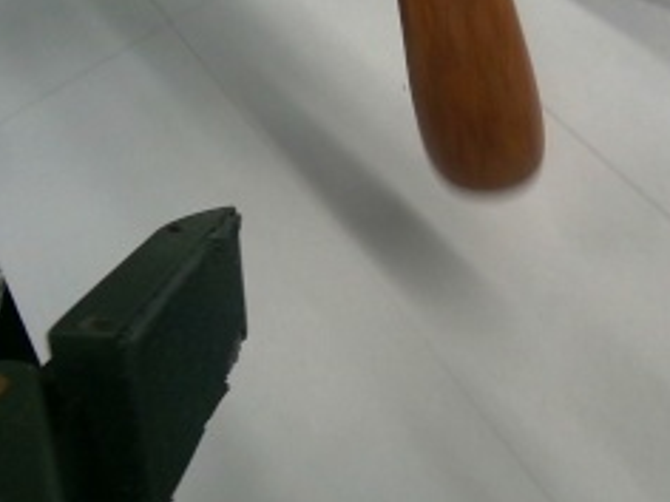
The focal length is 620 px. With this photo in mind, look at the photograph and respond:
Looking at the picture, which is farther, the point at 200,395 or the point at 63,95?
the point at 63,95

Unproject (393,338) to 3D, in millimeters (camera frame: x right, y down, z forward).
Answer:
(20, 29, 205)

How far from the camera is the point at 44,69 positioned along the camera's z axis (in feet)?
0.96

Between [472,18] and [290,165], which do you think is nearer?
[472,18]

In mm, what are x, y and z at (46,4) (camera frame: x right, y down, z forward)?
(-138, -120, 312)

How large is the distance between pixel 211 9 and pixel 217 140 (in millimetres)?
75

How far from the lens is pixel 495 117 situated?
147 mm

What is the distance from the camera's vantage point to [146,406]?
0.238 feet

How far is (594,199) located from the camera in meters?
0.21

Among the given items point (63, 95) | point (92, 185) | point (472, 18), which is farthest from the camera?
point (63, 95)

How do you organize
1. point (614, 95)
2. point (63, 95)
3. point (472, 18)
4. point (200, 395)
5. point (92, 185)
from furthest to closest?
point (63, 95), point (92, 185), point (614, 95), point (472, 18), point (200, 395)

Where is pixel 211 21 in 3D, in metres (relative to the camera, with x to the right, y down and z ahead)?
(-0.055, -0.105, 0.285)

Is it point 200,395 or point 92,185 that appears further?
point 92,185

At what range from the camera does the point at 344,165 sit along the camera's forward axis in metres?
0.24

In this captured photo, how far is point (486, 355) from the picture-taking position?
0.641ft

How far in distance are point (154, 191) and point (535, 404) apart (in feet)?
0.53

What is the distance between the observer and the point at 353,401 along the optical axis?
0.20 metres

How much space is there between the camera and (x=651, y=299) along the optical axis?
0.623 ft

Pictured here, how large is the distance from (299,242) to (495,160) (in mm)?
94

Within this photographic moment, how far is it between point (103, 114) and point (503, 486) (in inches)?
8.51

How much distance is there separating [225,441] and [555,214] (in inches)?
5.23

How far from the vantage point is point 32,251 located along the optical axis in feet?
0.83

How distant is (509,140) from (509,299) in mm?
69
